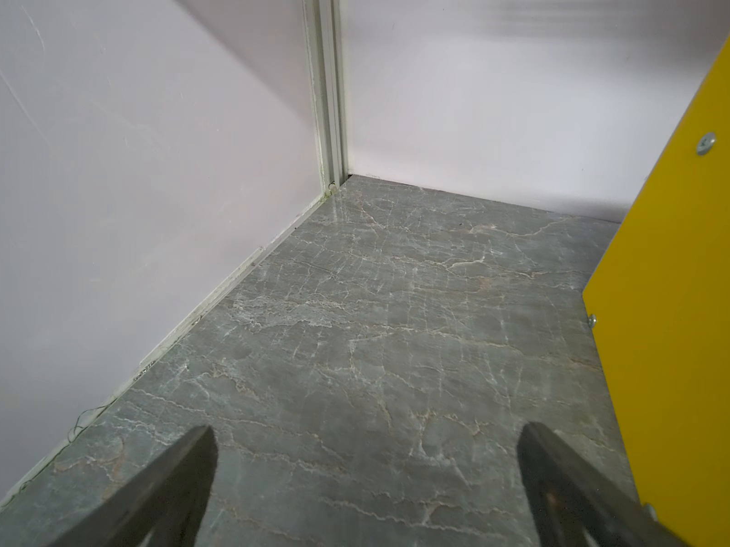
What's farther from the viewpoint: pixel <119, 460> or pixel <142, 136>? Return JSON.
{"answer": "pixel <142, 136>"}

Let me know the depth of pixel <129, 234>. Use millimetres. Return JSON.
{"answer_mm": 244}

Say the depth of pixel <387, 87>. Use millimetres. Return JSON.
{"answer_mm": 411}

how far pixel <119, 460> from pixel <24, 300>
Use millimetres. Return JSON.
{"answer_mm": 113}

